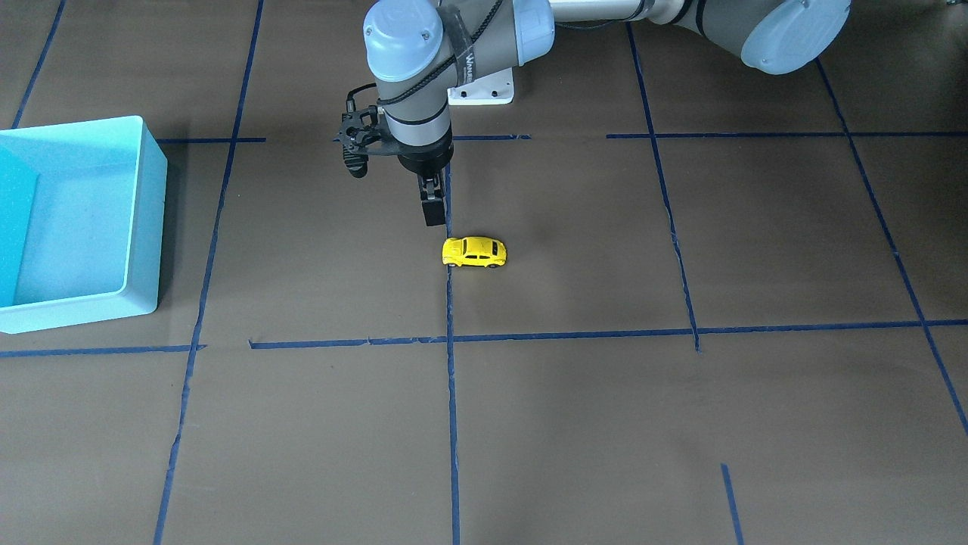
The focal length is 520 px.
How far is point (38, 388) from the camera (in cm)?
77.8
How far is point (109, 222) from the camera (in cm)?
88.6
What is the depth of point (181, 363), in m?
0.802
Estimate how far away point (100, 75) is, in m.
1.019
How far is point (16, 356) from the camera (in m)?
0.788
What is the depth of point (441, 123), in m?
0.599
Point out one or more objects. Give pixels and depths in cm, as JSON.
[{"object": "blue tape strip crosswise", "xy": [876, 328], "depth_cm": 87.5}]
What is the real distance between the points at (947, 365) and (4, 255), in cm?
152.5
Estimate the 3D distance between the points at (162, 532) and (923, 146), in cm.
148.1
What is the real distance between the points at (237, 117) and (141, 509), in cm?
67.9
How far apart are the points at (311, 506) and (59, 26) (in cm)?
109.5
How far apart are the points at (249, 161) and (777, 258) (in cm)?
96.5
